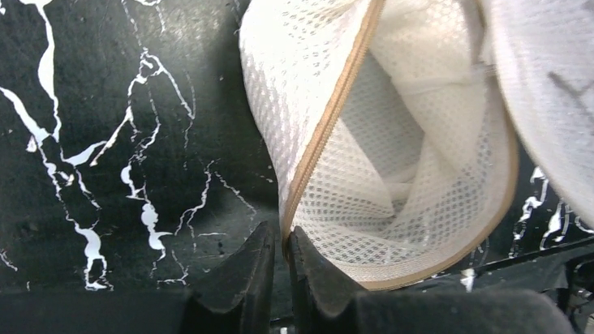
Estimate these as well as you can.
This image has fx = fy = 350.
The horizontal offset in the image from the tool tip to the tan zip at 369,23 is 3cm to the right.
Right now, the bag at 374,96 is 12cm from the gripper tips.
The forward distance from the fingertips along the gripper's pointing direction to the tan zip at 369,23 is 4cm.
